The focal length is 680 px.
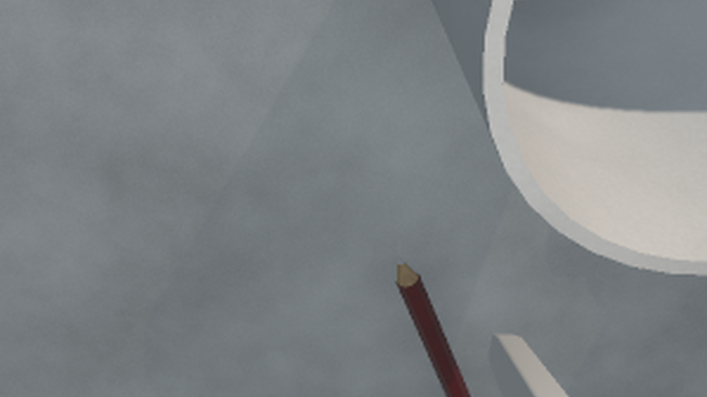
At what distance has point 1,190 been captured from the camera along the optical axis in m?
0.229

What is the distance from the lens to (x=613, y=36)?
191mm

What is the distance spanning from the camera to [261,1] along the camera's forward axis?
207 mm

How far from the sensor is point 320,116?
0.233m

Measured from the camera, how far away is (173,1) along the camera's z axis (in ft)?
0.664

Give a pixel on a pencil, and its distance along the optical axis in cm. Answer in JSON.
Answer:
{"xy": [445, 367], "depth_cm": 29.3}

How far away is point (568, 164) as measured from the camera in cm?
14.5

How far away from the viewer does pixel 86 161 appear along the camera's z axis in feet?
0.748

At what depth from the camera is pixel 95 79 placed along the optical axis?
21.2 cm

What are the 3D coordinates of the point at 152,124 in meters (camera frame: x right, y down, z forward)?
(-0.069, -0.026, 0.224)
